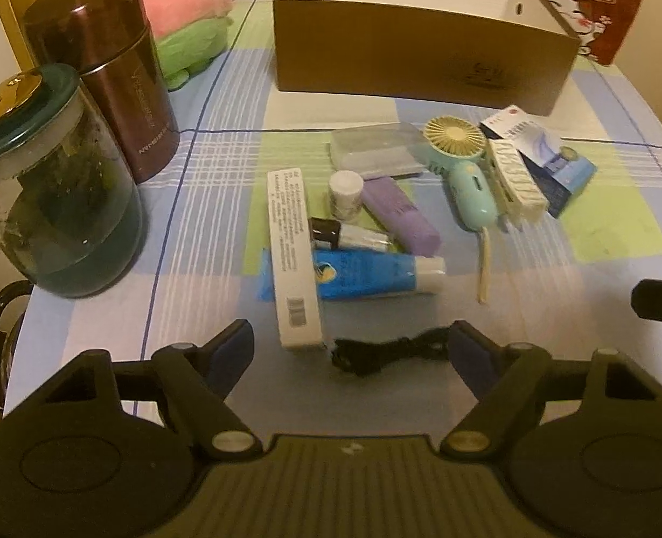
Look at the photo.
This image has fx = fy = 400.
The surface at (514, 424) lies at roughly 2.6 in from the camera.
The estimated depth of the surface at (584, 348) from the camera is 10.9 in.
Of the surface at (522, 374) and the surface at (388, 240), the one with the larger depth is the surface at (388, 240).
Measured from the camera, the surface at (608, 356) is 3.1 in away.
